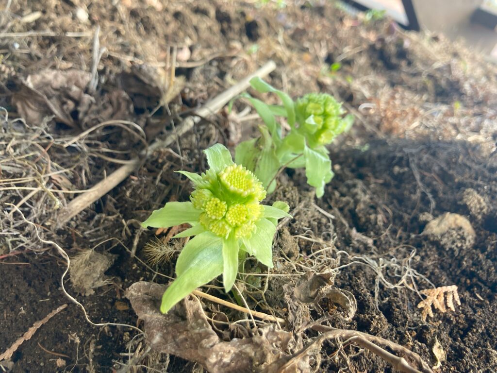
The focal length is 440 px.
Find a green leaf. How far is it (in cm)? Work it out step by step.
Location: (194, 268)
Opposite edges: (162, 312), (218, 237)
Size in pixels = sqrt((218 - 162)^2 + (312 - 237)^2) = 94 px
True size ≈ 5.2 cm
Distance from the camera = focal length * true size / size in pixels = 440 * 5.2 / 94 = 24.3 cm
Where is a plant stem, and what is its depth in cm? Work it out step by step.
Location: (240, 308)
Opposite edges: (193, 292), (284, 323)
Size in pixels = sqrt((284 - 193)^2 + (323 - 292)^2) = 96 px
True size ≈ 5.7 cm
Distance from the camera = focal length * true size / size in pixels = 440 * 5.7 / 96 = 26.1 cm
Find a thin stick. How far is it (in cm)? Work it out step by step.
Location: (156, 145)
Opposite edges: (57, 222), (273, 62)
Size in pixels = sqrt((273 - 57)^2 + (222 - 62)^2) = 269 px
True size ≈ 21.9 cm
Distance from the camera = focal length * true size / size in pixels = 440 * 21.9 / 269 = 35.8 cm
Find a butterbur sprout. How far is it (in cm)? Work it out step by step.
Location: (218, 224)
Opposite edges: (164, 312), (246, 169)
Size in pixels = sqrt((246 - 164)^2 + (312 - 169)^2) = 165 px
True size ≈ 9.7 cm
Distance from the camera = focal length * true size / size in pixels = 440 * 9.7 / 165 = 25.9 cm
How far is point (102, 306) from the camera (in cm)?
29.5
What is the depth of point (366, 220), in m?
0.372
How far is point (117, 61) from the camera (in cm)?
42.3
